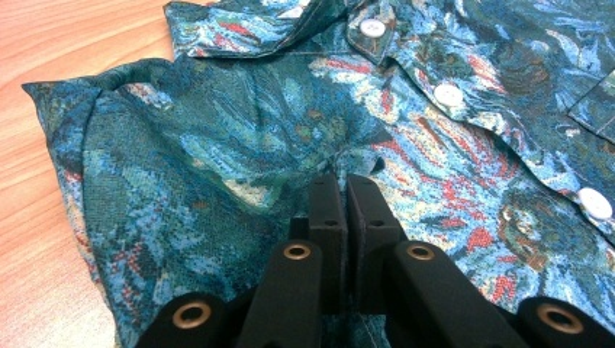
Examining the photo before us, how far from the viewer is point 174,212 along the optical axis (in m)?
0.08

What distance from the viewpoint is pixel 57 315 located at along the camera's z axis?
94 mm

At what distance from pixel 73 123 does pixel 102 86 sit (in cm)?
2.1

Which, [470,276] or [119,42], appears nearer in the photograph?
[470,276]

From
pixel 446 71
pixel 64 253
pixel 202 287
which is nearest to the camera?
pixel 202 287

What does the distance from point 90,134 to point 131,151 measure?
13mm

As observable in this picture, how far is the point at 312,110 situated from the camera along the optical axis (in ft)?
0.44

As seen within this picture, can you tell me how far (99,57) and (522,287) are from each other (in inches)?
7.91

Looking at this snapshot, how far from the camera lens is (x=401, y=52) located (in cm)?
15.3

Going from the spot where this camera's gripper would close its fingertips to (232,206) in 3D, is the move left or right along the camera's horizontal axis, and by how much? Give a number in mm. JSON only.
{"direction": "left", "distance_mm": 31}

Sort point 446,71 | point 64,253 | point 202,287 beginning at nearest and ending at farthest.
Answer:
point 202,287
point 64,253
point 446,71

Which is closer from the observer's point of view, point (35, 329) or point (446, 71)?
point (35, 329)

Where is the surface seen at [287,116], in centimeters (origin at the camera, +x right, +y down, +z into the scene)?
(-0.8, -2.3, 12.8)

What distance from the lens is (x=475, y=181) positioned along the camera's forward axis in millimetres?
121

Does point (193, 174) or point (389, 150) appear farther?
point (389, 150)

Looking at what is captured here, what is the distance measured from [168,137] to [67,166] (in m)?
0.03

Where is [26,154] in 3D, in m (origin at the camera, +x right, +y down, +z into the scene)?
(-0.109, -0.008, 0.121)

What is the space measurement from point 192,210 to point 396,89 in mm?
103

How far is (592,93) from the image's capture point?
153 mm

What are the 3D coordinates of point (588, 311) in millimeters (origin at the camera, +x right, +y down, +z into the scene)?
(90, 44, 100)

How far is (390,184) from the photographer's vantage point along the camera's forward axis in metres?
0.12

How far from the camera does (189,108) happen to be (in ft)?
0.38

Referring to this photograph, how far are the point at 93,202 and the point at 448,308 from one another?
0.281 feet

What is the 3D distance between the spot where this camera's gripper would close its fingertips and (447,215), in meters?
0.04

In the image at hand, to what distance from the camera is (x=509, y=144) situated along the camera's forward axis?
0.426 feet

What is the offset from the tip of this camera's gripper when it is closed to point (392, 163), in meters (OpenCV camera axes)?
(0.023, -0.012, 0.007)

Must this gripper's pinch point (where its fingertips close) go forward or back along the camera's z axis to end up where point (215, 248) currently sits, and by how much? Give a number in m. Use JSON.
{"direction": "back", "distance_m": 0.030}
